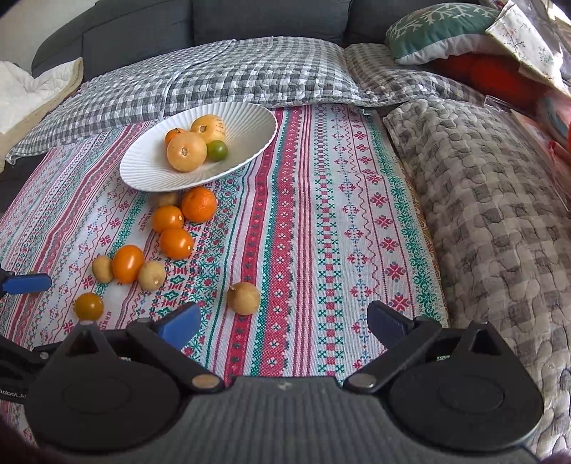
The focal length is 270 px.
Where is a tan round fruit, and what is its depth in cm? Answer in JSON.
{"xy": [243, 298], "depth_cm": 19.3}
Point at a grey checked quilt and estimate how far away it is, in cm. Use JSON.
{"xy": [232, 74], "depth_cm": 42.2}
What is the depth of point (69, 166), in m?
0.393
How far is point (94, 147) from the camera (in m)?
0.429
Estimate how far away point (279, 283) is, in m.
0.221
